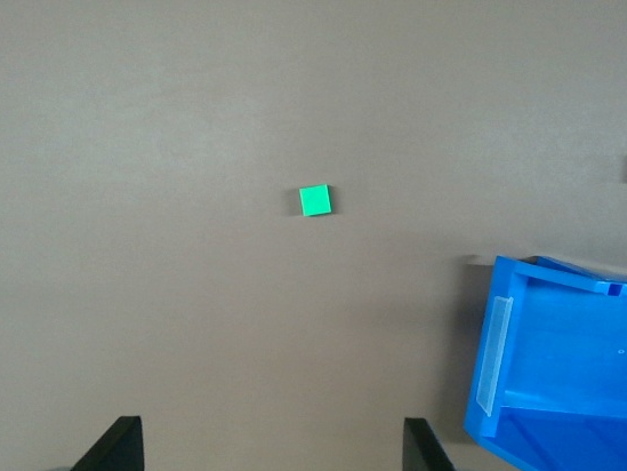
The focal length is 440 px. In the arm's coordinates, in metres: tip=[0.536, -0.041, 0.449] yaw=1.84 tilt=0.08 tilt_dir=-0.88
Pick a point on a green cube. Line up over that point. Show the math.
Green cube: at (314, 197)
Going straight down, the gripper lands at: (316, 287)
Gap right in the image: about 0.001 m
Gap up in the image: about 0.116 m
Image right, in the arm's axes = (cos(yaw), sin(yaw)) = (cos(1.84), sin(1.84)) = (-0.266, 0.964)
Image up, in the arm's axes = (-sin(yaw), cos(yaw)) = (-0.964, -0.266)
Move = gap right * image right + gap up * image up = 0.001 * (-0.266, 0.964) + 0.116 * (-0.964, -0.266) = (-0.112, -0.030) m
New position = tip + move = (0.536, -0.041) + (-0.112, -0.030) = (0.424, -0.071) m
Length of the move = sqrt((-0.112)^2 + (-0.030)^2) = 0.116 m
Lined up before moving (within 0.02 m)? 0.116 >= 0.02, so no
